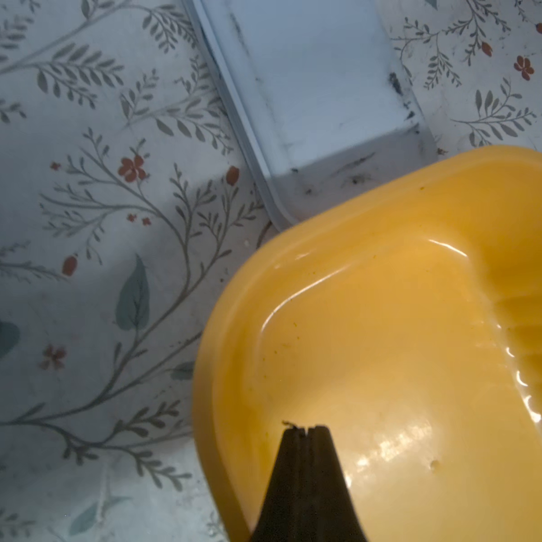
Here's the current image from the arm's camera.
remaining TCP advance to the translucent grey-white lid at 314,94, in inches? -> That'd be 3.8 inches.
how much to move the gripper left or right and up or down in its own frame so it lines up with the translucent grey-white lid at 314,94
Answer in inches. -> The gripper should go 0.2 inches to the right and 3.6 inches up.
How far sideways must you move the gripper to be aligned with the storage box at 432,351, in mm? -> 67 millimeters to the right, more or less.
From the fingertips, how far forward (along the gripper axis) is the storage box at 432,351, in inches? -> Roughly 2.4 inches.
